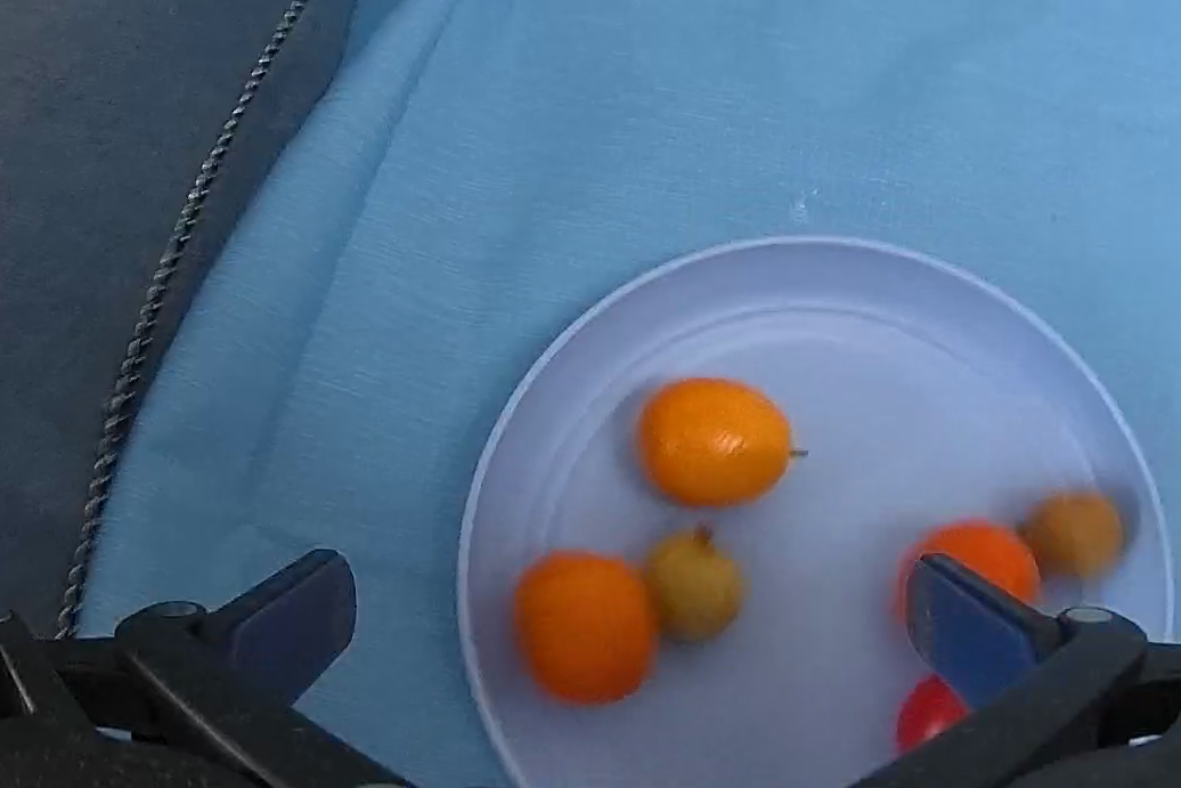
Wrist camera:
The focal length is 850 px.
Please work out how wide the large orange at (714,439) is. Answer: 3.8 cm
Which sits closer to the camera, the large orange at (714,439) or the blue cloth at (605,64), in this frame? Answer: the large orange
